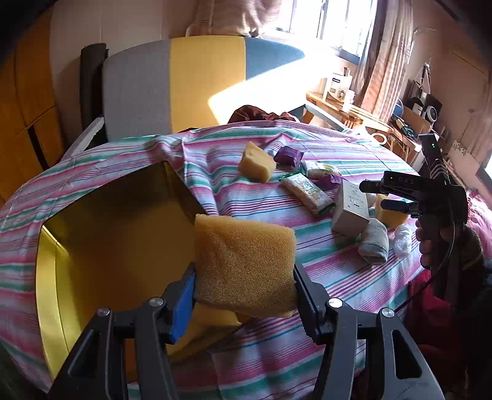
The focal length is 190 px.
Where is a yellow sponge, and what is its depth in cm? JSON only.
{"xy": [245, 260], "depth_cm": 10.6}
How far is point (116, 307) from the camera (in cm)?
18.1
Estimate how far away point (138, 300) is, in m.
0.194
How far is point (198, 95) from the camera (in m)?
0.786
